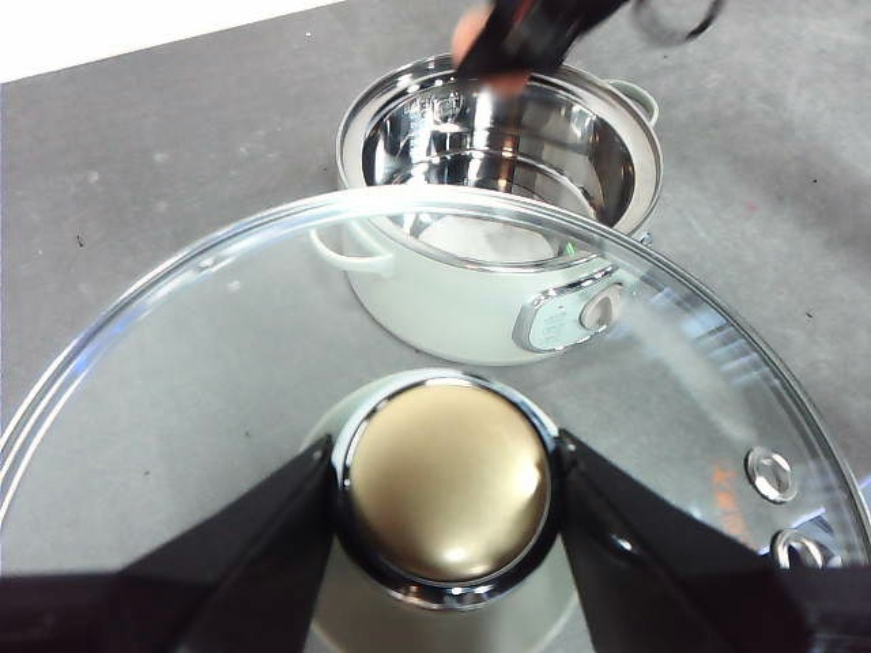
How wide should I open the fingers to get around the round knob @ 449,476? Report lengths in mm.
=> 35 mm
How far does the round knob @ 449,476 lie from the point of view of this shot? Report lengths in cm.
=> 10.6 cm
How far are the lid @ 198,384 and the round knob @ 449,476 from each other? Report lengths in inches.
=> 16.9 in
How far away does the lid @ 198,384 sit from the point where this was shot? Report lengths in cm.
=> 48.7 cm
